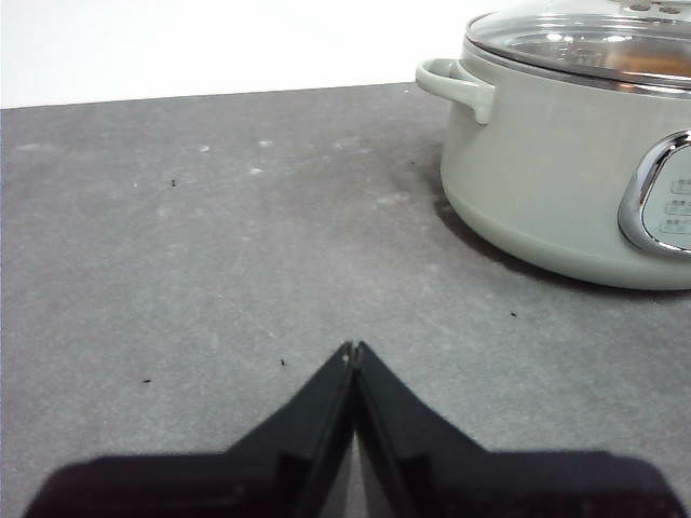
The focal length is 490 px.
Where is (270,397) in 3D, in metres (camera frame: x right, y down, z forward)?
(-0.043, 0.072, 0.254)

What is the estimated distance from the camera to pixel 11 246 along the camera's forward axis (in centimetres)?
36.9

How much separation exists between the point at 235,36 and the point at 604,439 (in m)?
0.646

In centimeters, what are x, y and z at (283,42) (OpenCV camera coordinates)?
(-9.8, -30.4, 68.8)

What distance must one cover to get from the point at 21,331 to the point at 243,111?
1.356 ft

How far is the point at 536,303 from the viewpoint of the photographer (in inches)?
12.50

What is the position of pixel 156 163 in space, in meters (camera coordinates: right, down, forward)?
(-0.199, -0.097, 0.495)

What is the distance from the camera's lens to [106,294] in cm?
32.3

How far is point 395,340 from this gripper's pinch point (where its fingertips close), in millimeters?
160

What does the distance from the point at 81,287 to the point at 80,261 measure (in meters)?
0.034

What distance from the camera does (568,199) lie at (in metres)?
0.287

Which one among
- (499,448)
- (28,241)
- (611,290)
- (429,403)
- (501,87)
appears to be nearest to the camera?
(499,448)

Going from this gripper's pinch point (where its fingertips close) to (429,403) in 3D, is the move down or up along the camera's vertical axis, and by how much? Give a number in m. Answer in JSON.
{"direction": "down", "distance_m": 0.047}

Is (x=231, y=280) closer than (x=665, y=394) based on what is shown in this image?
No

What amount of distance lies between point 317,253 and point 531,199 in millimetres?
153

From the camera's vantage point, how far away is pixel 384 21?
27.81 inches

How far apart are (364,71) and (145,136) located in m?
0.343

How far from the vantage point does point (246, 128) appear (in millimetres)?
577

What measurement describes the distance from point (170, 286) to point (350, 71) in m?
0.517

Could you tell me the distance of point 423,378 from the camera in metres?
0.266

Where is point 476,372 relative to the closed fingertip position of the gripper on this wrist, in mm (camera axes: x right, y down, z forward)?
(68, 35, 136)

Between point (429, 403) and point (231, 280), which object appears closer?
point (429, 403)

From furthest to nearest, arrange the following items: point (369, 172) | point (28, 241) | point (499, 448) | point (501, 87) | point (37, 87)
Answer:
point (37, 87) → point (369, 172) → point (28, 241) → point (501, 87) → point (499, 448)

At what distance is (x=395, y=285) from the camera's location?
0.333 m

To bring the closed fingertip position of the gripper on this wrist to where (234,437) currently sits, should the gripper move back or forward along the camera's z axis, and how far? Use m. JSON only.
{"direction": "forward", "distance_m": 0.102}

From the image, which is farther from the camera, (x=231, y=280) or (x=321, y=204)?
(x=321, y=204)

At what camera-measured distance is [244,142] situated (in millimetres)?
541
